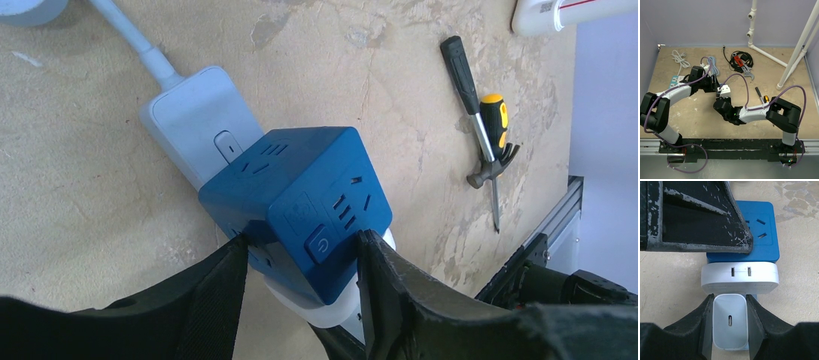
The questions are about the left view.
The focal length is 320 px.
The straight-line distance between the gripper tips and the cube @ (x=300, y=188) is 35 millimetres.
